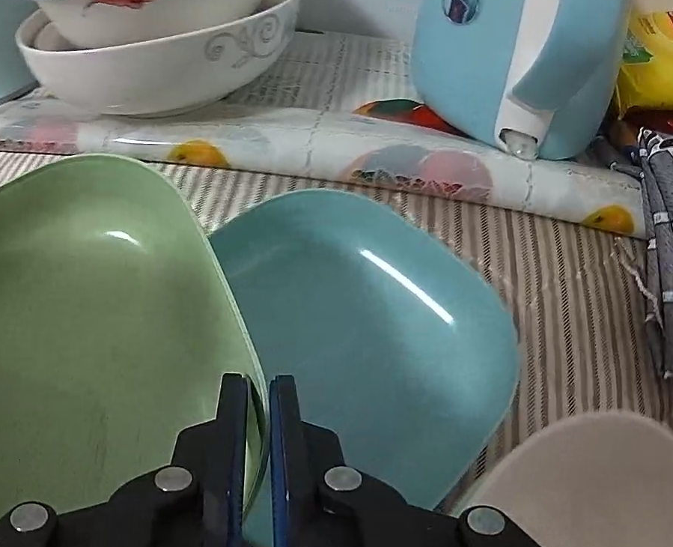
The distance between the lens and point (223, 531) is 67 millimeters.
When point (585, 177) and point (344, 13) are compared by camera distance, the farther is point (344, 13).
Point (518, 218) and point (39, 406) differ in depth, and the closer of them is point (39, 406).
From the lens, point (400, 516) is about 71 millimeters away.
